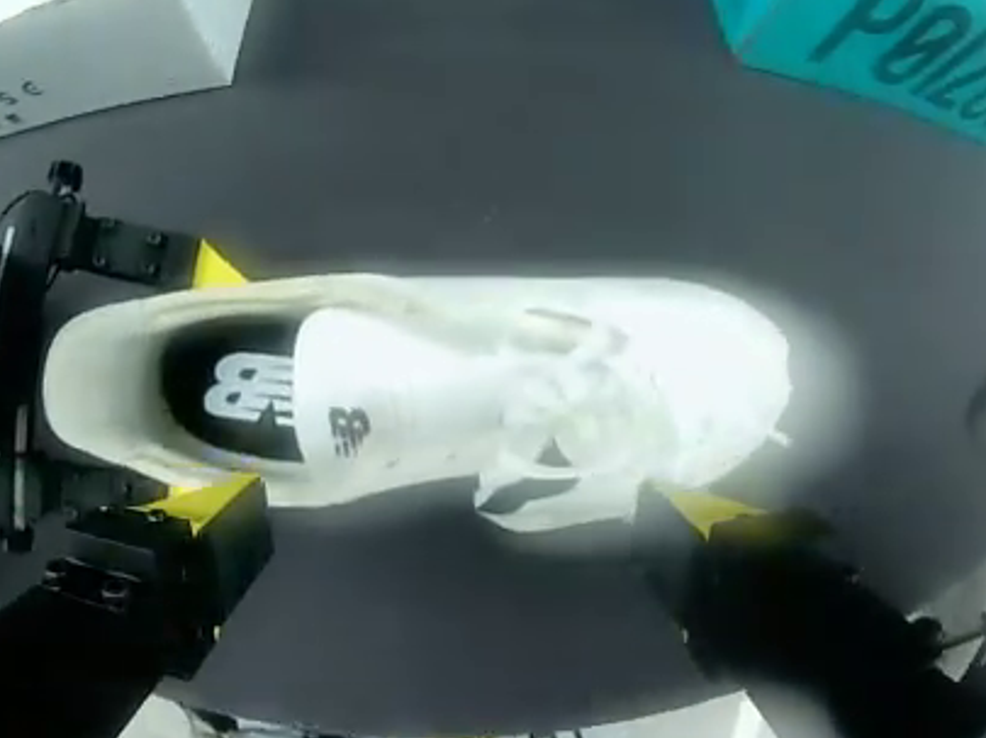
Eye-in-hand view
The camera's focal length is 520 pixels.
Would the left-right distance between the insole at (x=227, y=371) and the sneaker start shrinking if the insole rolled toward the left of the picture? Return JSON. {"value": "no"}
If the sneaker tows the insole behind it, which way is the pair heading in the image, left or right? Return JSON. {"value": "right"}
